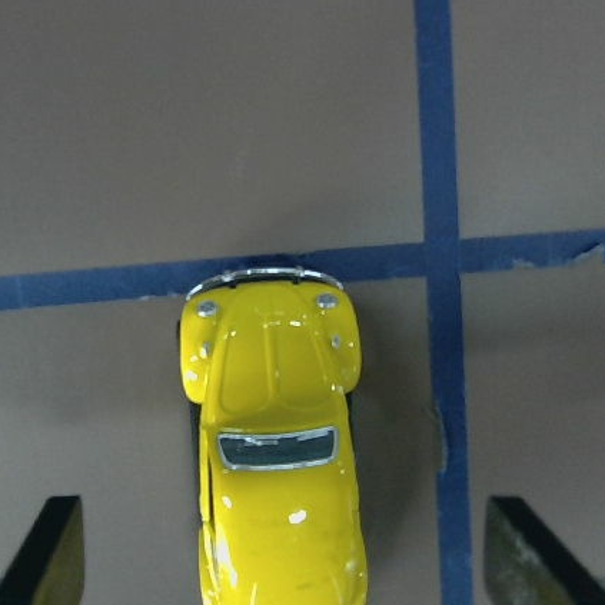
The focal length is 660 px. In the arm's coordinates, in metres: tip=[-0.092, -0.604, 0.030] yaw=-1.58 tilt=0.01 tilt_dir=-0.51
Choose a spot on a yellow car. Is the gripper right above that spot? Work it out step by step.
Yellow car: at (275, 472)
Where the gripper would land: (279, 509)
Error right in the image ≈ -0.001 m
Error up in the image ≈ 0.009 m
Image right, in the arm's axes = (cos(yaw), sin(yaw)) = (cos(-1.58), sin(-1.58)) = (-0.009, -1.000)
Image up, in the arm's axes = (-sin(yaw), cos(yaw)) = (1.000, -0.009)
Move = error right * image right + error up * image up = -0.001 * (-0.009, -1.000) + 0.009 * (1.000, -0.009) = (0.009, 0.001) m
Goal = tip + move = (-0.092, -0.604) + (0.009, 0.001) = (-0.083, -0.603) m
Length of the move = sqrt(0.009^2 + 0.001^2) = 0.009 m
Lined up (within 0.02 m)? 0.009 < 0.02, so yes
